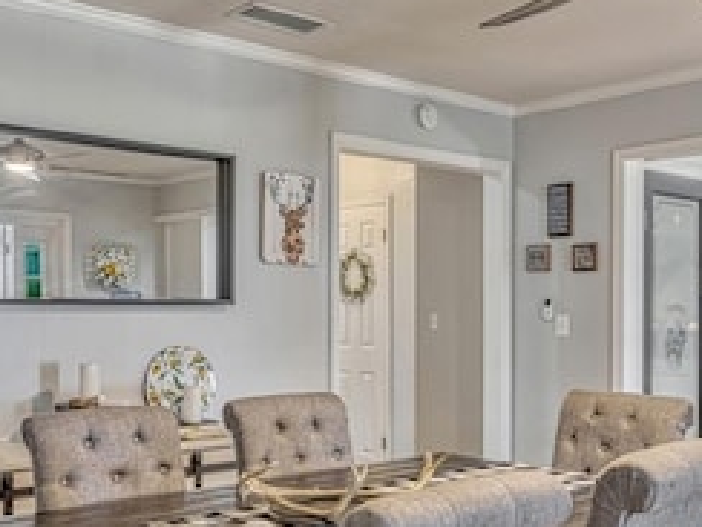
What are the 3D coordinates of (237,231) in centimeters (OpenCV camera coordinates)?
(-51, -13, 395)

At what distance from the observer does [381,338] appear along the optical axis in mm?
5957

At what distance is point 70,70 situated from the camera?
11.4 feet

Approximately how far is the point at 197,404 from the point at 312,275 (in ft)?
3.12

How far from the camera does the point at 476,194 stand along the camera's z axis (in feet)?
17.3

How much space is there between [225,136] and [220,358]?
38.3 inches

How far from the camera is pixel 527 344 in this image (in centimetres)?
511

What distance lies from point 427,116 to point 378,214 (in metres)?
1.40

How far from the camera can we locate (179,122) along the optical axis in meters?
3.79

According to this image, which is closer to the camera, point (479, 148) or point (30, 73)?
point (30, 73)

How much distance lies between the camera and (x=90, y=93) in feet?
11.5

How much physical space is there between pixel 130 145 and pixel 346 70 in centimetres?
127

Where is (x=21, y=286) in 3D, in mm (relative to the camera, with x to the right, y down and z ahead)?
(-1220, 88, 3220)

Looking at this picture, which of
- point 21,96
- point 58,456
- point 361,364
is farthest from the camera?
point 361,364

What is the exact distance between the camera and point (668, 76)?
4.57 meters

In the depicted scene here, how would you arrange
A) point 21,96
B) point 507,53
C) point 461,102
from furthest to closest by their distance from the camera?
point 461,102 → point 507,53 → point 21,96

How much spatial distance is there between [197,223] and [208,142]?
0.36 m

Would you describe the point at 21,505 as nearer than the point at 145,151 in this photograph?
Yes

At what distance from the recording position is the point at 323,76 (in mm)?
4339

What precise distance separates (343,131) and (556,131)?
1.34 metres

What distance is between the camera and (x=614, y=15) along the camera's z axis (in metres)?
3.68

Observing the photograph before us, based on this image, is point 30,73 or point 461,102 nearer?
point 30,73

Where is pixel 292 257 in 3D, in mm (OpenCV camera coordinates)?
(-283, -19, 4143)
